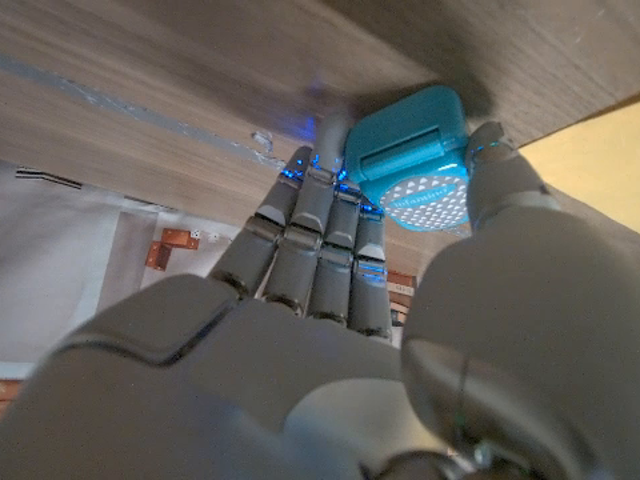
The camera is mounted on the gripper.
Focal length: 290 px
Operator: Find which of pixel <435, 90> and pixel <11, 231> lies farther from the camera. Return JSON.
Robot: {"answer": "pixel <11, 231>"}
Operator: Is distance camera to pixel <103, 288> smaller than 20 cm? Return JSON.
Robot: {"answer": false}
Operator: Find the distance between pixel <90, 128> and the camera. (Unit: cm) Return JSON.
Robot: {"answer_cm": 21.8}
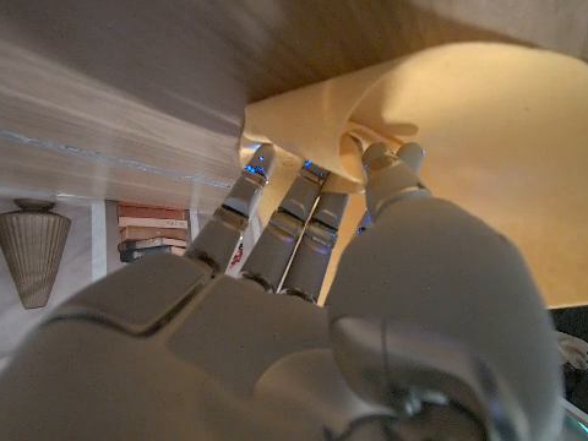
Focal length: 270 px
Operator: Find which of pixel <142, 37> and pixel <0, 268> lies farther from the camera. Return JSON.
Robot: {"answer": "pixel <0, 268>"}
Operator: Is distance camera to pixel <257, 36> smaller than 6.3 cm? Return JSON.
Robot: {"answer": false}
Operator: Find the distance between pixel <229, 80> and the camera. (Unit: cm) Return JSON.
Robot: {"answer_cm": 10.7}
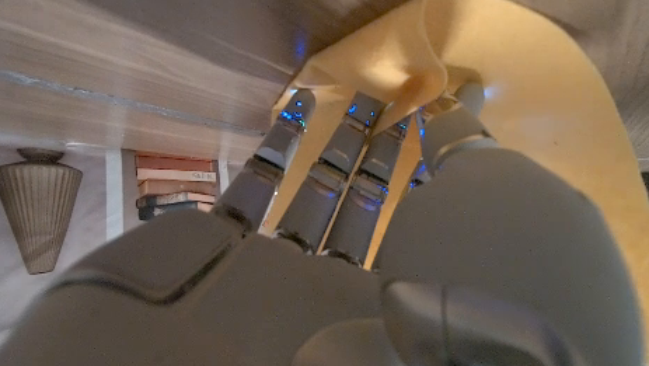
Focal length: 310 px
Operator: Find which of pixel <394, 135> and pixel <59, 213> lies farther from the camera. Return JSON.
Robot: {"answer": "pixel <59, 213>"}
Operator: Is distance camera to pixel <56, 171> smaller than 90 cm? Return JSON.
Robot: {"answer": true}
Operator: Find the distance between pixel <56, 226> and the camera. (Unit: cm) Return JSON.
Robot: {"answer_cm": 38.9}
